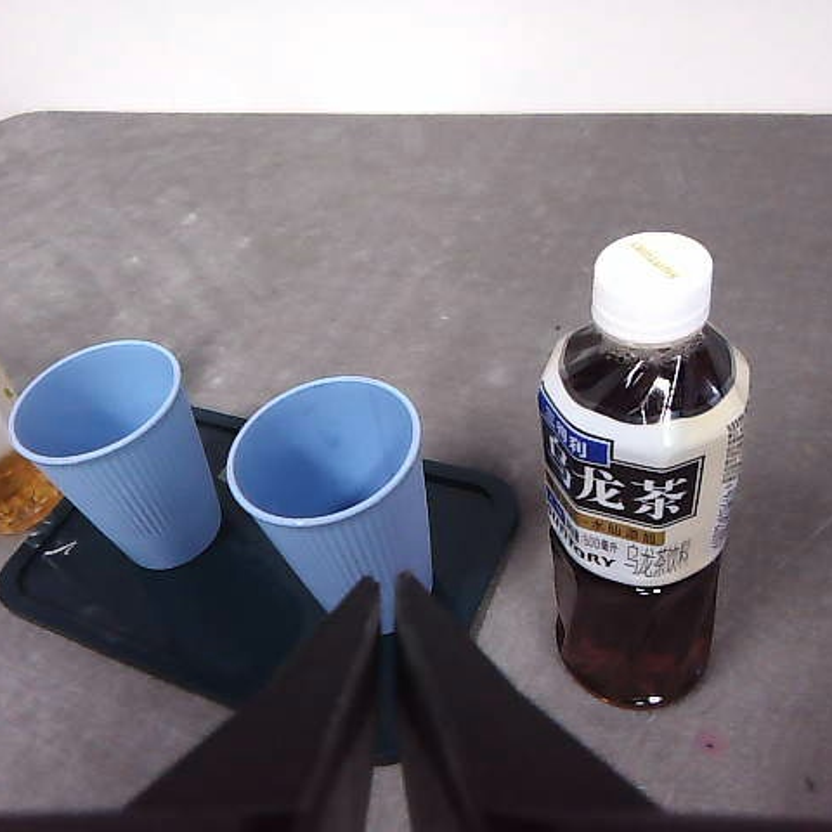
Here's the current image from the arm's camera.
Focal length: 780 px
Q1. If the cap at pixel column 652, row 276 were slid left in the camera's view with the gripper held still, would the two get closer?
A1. yes

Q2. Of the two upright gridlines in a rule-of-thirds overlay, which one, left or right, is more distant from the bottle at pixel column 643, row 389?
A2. left

